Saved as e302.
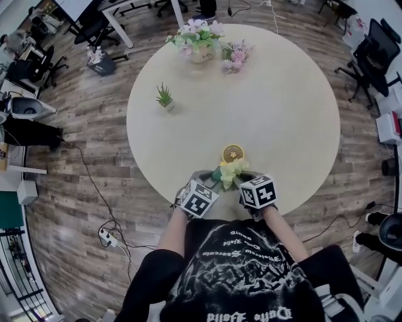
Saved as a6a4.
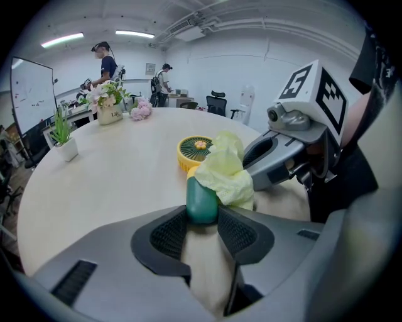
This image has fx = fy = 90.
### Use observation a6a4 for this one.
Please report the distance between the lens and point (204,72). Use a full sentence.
The z-distance from the camera to point (204,72) is 243.5 cm.

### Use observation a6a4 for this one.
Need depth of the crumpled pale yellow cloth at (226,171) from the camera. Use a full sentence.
The crumpled pale yellow cloth at (226,171) is at a depth of 10.0 cm.

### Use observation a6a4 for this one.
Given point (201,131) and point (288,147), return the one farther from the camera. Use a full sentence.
Measured from the camera, the farther of point (201,131) and point (288,147) is point (201,131).

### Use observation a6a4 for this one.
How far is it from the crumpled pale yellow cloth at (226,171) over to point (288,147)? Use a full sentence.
Point (288,147) lies at a distance from the crumpled pale yellow cloth at (226,171) of about 7.3 cm.

